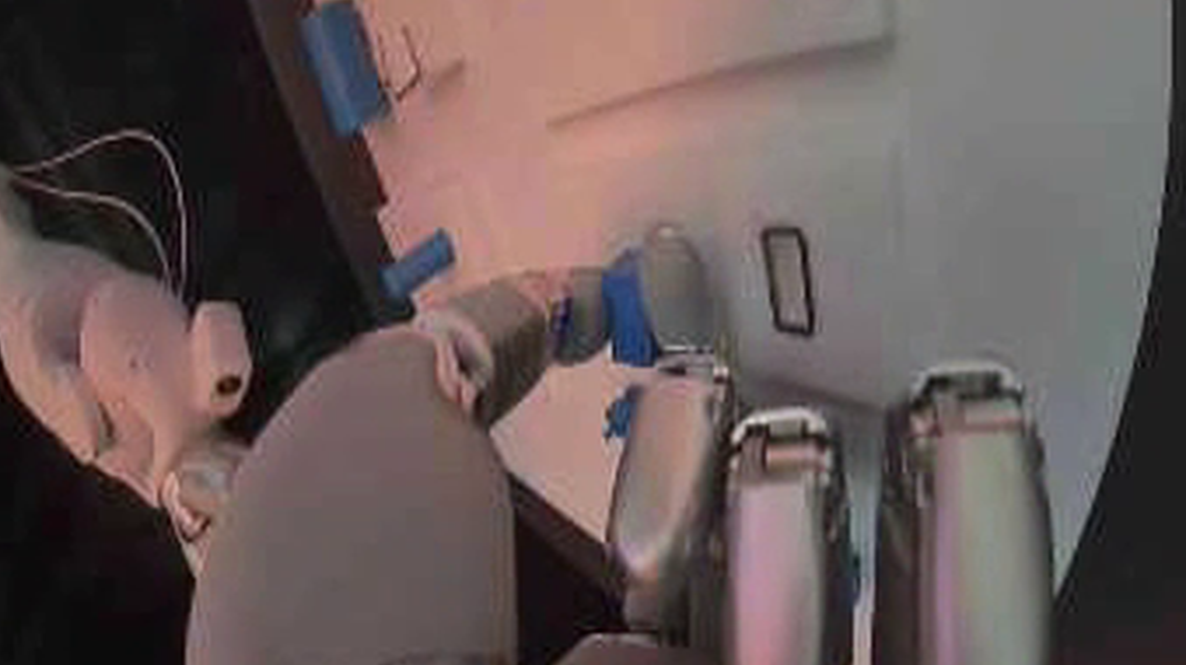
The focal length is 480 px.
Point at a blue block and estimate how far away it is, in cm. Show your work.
Location: (337, 43)
Endpoints: (323, 4), (363, 123)
Size in pixels = √((363 - 323)² + (123 - 4)²) = 126 px
Real size ≈ 5.9 cm
Depth = focal length × real size / size in pixels = 480 × 5.9 / 126 = 22.5 cm
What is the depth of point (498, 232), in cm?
20.6
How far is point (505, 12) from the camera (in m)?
0.13
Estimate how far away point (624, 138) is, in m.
0.13
